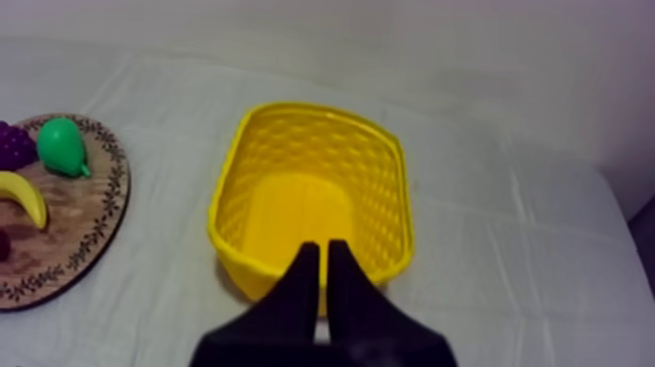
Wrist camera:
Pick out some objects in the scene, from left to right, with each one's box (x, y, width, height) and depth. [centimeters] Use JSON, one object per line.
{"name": "round wooden board", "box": [0, 114, 130, 197], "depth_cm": 36.7}
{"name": "yellow toy banana", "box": [0, 171, 47, 58], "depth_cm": 32.9}
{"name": "green toy pear", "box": [37, 117, 54, 61], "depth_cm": 36.9}
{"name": "yellow plastic basket", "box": [208, 102, 205, 213], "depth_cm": 48.3}

